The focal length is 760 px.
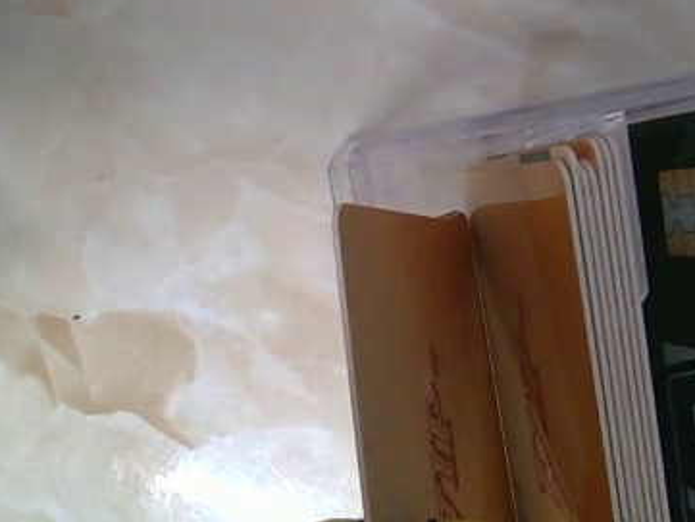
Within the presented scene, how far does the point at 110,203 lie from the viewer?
0.164m

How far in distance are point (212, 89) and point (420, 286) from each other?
0.244 feet

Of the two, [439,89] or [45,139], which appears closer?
[439,89]

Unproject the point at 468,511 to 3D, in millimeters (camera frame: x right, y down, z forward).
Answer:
(17, 35, 105)

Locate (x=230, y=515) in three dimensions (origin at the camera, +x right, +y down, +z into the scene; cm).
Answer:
(-2.6, 5.6, 16.7)

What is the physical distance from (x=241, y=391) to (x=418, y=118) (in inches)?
2.67

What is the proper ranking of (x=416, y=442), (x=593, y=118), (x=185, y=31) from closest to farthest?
(x=416, y=442) < (x=593, y=118) < (x=185, y=31)

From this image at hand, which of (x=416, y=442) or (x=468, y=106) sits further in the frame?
(x=468, y=106)

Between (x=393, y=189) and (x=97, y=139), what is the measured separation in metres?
0.065

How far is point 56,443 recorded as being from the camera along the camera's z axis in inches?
6.98

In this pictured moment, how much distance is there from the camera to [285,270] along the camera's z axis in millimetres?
154

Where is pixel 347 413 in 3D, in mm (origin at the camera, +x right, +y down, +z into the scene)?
(0, 31, 155)

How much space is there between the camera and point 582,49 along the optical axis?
0.131 metres

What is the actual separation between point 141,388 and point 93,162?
0.050 metres

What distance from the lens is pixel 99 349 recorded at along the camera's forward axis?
17.0 centimetres

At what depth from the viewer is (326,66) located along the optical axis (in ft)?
0.478

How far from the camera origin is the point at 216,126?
15.4 cm

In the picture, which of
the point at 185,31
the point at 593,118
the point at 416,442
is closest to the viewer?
the point at 416,442

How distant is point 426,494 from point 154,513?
0.101 metres

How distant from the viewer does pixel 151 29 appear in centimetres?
15.5

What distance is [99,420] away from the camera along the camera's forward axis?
0.173 meters

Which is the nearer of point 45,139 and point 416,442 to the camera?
point 416,442

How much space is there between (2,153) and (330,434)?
0.308ft
